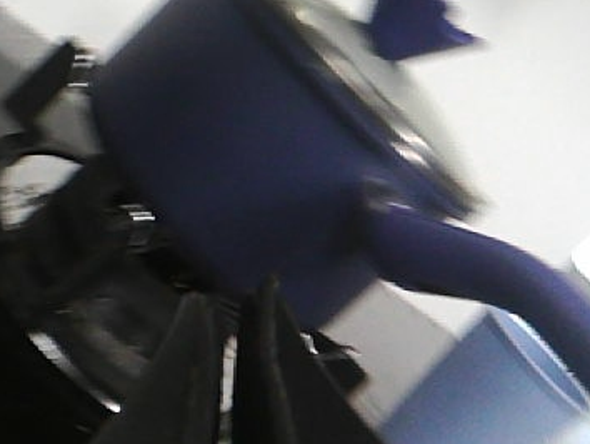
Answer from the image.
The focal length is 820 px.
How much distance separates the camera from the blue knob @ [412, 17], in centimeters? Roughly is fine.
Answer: 34 cm
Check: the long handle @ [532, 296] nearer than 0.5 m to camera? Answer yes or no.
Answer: Yes
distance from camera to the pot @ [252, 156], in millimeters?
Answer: 293 mm
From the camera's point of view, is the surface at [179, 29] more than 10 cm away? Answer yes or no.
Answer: Yes
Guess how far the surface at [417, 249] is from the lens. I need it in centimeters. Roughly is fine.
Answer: 27 cm
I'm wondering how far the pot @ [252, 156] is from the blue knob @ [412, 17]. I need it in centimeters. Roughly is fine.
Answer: 10 cm
